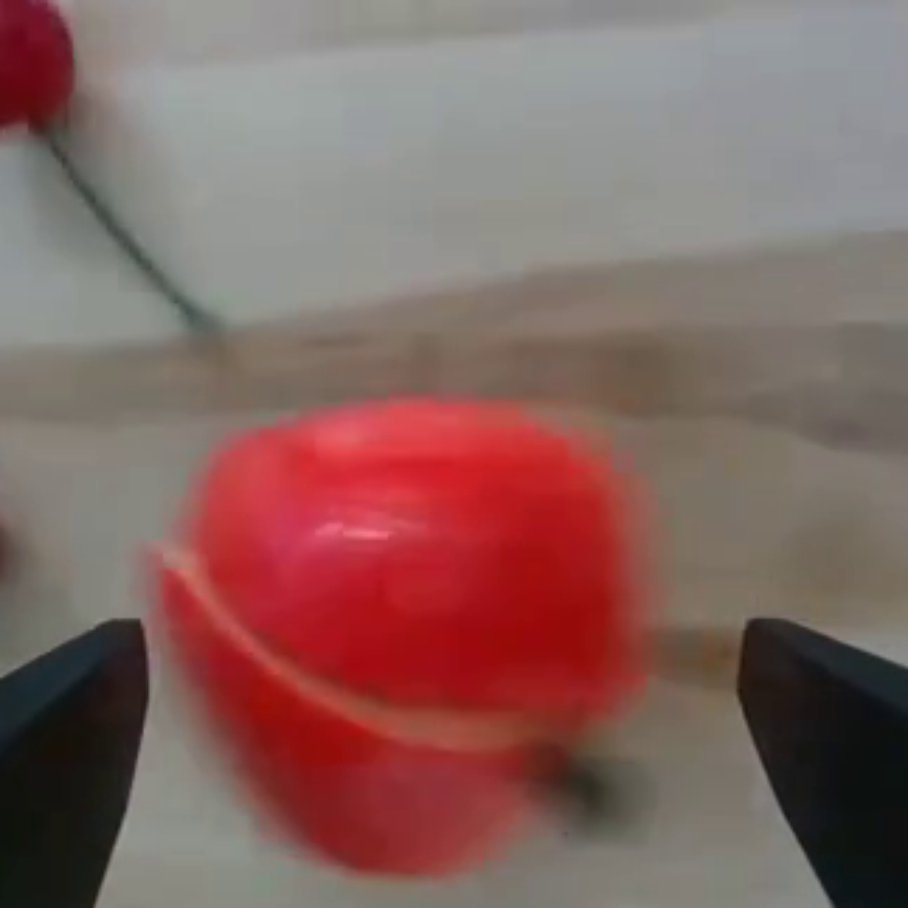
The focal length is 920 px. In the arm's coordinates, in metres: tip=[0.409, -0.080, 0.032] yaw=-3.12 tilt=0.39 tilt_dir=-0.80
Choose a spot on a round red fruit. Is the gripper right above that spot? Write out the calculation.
Round red fruit: at (403, 633)
Going straight down, the gripper lands at: (473, 655)
Offset right in the picture ≈ -0.006 m
Offset up in the picture ≈ 0.005 m
Picture right, in the arm's axes = (cos(yaw), sin(yaw)) = (cos(-3.12), sin(-3.12)) = (-1.000, -0.022)
Picture up, in the arm's axes = (-sin(yaw), cos(yaw)) = (0.022, -1.000)
Move = offset right × picture right + offset up × picture up = -0.006 × (-1.000, -0.022) + 0.005 × (0.022, -1.000) = (0.006, -0.005) m
Target = tip + move = (0.409, -0.080) + (0.006, -0.005) = (0.415, -0.085) m
Distance to move = √(0.006² + (-0.005)²) = 0.008 m
Lined up (within 0.02 m)? 0.008 < 0.02, so yes
